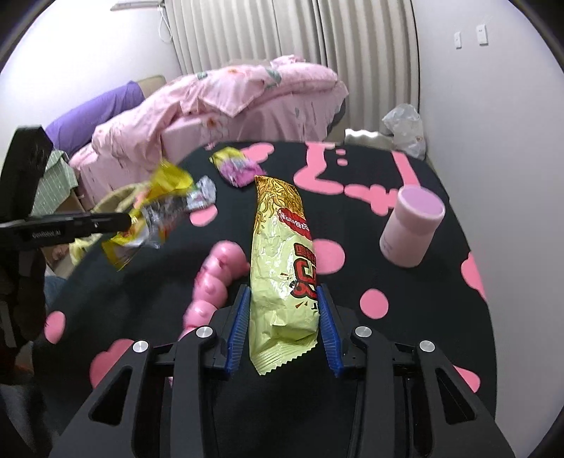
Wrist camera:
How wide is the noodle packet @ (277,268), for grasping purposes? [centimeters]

I'd estimate 3.9 cm.

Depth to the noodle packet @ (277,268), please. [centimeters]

Depth: 12.4 cm.

